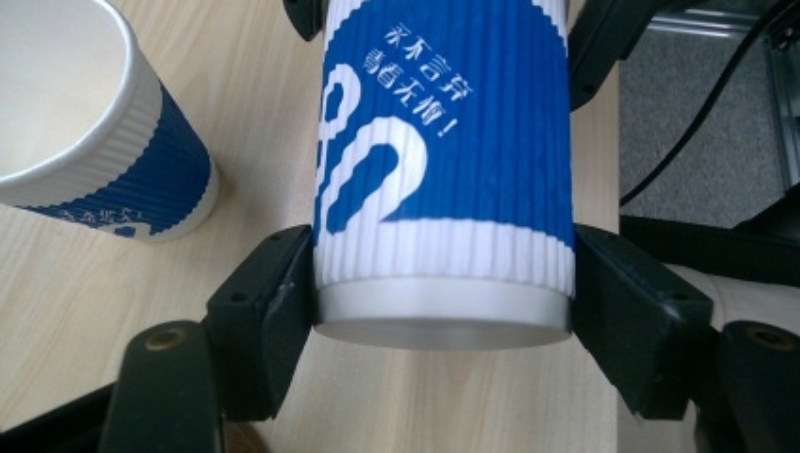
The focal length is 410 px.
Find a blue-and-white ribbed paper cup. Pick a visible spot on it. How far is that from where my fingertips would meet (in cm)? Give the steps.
Where the fingertips would meet: pixel (435, 253), depth ≈ 11.4 cm
Blue-and-white ribbed paper cup: pixel (446, 259), depth ≈ 6.7 cm
Forward = object depth − fingertip depth = 6.7 − 11.4 = -4.7 cm
Right of the fingertips ≈ -0.2 cm
Down from the fingertips ≈ -0.2 cm
Straight-line distance = √(forward² + right² + down²) = √((-4.7)² + (-0.2)² + (-0.2)²) = 4.7 cm
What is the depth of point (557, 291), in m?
0.074
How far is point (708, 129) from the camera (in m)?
0.956
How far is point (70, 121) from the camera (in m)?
0.182
